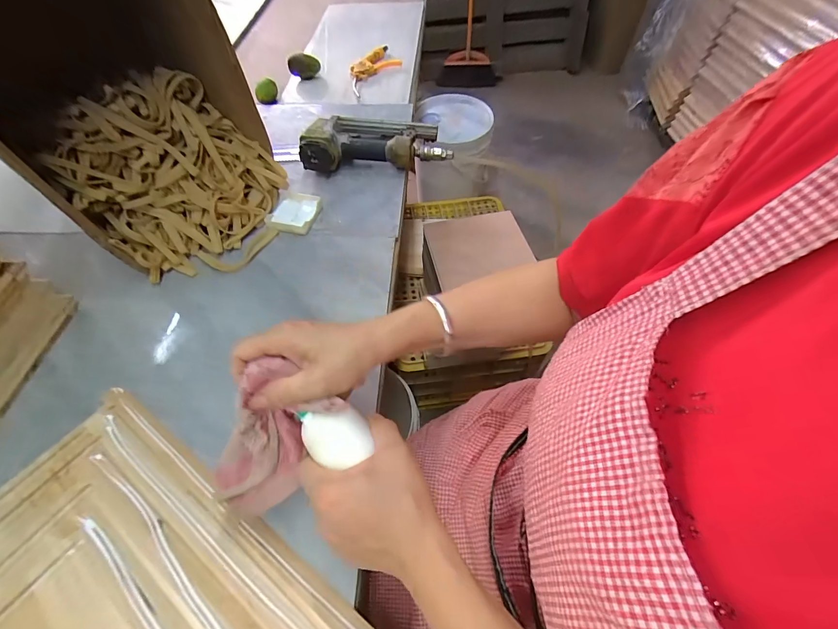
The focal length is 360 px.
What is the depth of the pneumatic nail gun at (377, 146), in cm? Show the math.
Edges: (299, 159), (451, 150)
Actual size ≈ 28.7 cm
Size in the image = √((451 − 299)² + (159 − 150)²) = 152 px
Depth = focal length × actual size / size in the image = 360 × 28.7 / 152 = 68.0 cm
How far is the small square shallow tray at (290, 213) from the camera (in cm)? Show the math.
Edges: (269, 215), (318, 215)
Actual size ≈ 8.2 cm
Size in the image = 318 − 269 = 49 px
Depth = focal length × actual size / size in the image = 360 × 8.2 / 49 = 60.2 cm
